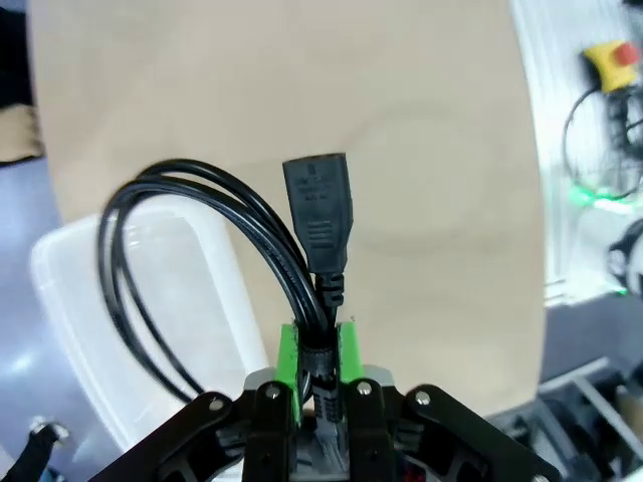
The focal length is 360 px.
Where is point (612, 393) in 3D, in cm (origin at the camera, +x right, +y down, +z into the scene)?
(167.0, 83.8, 147.5)

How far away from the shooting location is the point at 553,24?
44.3cm

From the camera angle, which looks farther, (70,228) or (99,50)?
(99,50)

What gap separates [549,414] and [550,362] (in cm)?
26.5

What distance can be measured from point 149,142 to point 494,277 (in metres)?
0.439

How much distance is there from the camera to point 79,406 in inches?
64.53

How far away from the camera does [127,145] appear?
367mm

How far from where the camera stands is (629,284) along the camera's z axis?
40.4 centimetres

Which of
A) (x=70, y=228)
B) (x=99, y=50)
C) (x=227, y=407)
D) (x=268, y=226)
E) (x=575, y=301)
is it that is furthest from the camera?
(x=575, y=301)

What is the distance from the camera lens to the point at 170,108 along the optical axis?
0.357 meters

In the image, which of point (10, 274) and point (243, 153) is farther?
point (10, 274)

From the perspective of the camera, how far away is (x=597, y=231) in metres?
0.486

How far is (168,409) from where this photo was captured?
45.2cm

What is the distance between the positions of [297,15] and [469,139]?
0.751 feet

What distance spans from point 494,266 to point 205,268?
0.343 m

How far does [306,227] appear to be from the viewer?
0.125 m

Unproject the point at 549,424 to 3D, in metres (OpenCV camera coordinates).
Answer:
(1.046, 0.813, 1.296)

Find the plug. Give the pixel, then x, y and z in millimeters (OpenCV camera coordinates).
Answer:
(319, 211), at (0, -12, 122)
